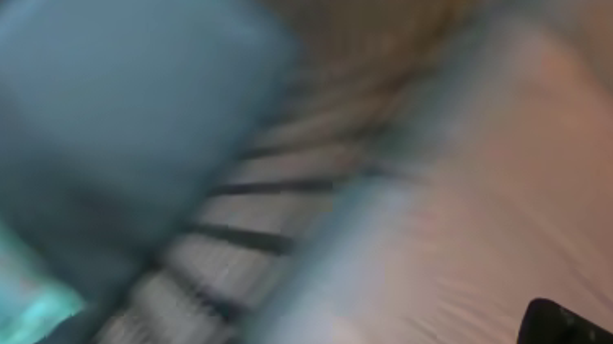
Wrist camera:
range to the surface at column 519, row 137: 57 cm
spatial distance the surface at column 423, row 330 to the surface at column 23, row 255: 35 cm
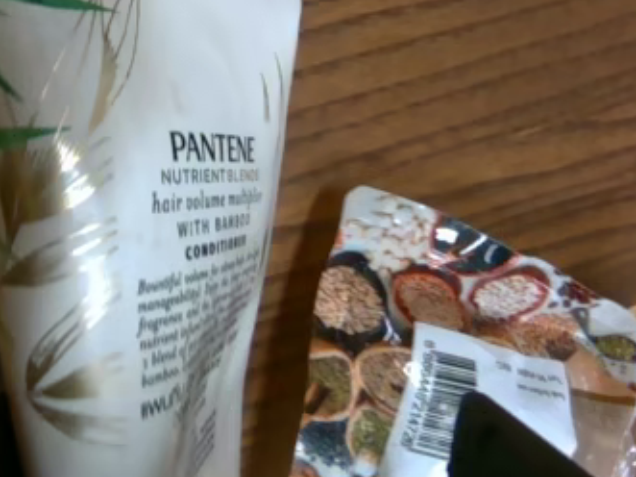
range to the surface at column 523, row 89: 17 cm
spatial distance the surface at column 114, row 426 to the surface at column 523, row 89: 14 cm
